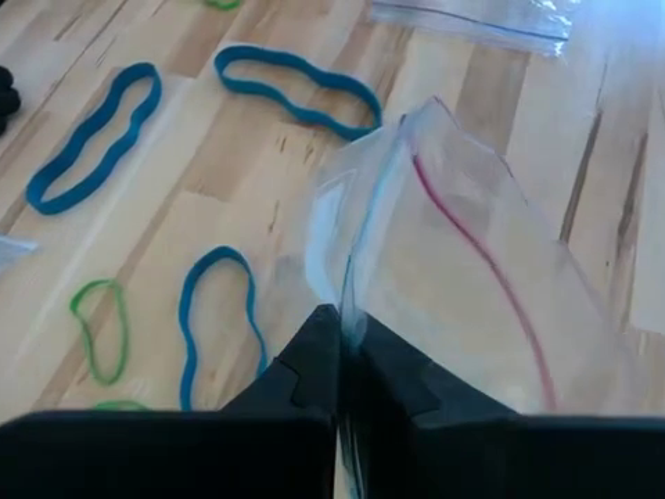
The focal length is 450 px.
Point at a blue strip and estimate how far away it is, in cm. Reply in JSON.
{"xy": [51, 207], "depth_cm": 34.7}
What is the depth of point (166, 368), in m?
0.283
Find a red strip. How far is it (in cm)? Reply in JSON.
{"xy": [485, 255], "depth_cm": 28.6}
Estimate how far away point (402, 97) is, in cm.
35.8
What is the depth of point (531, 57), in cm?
36.2
